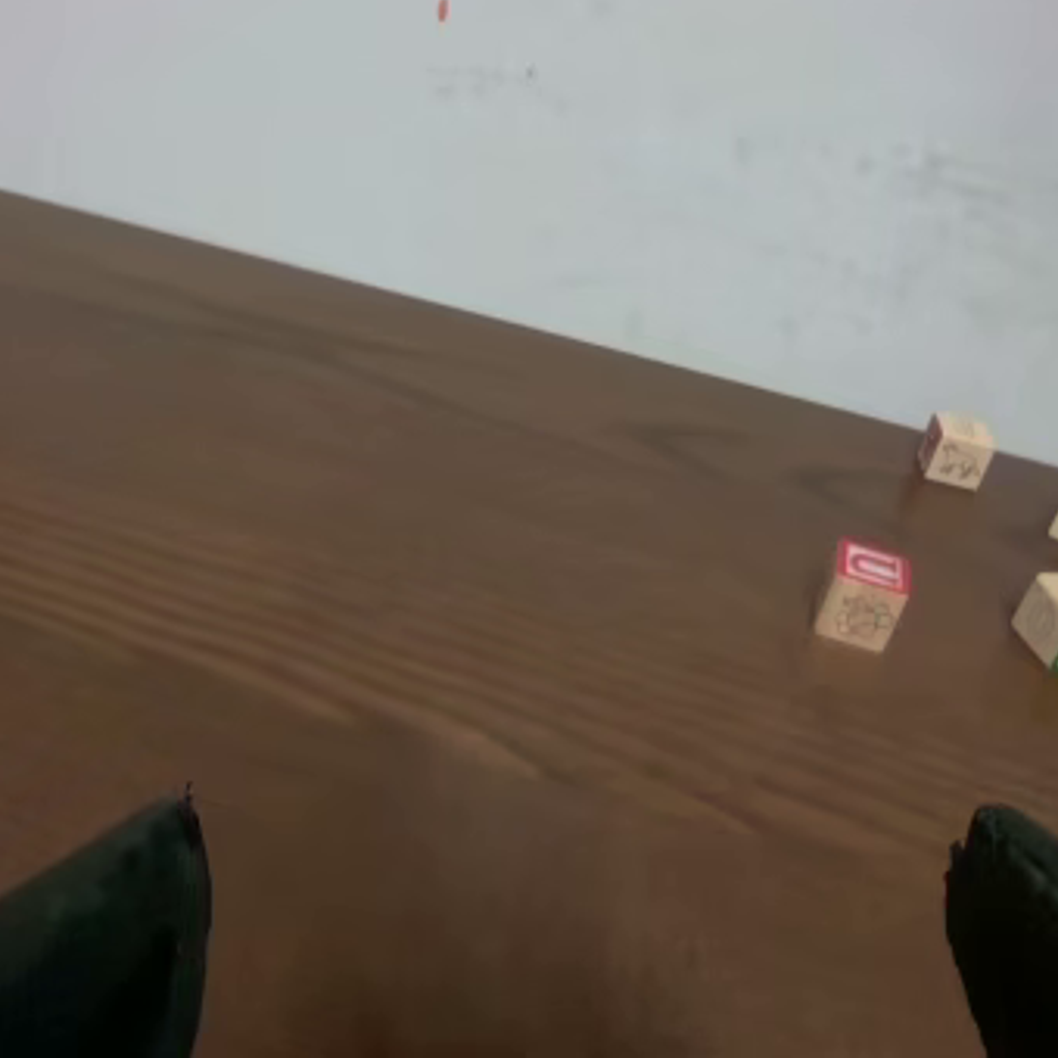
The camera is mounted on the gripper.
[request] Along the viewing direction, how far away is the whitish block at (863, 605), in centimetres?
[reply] roughly 40.8cm
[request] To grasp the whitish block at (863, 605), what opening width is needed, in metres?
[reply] roughly 0.031m
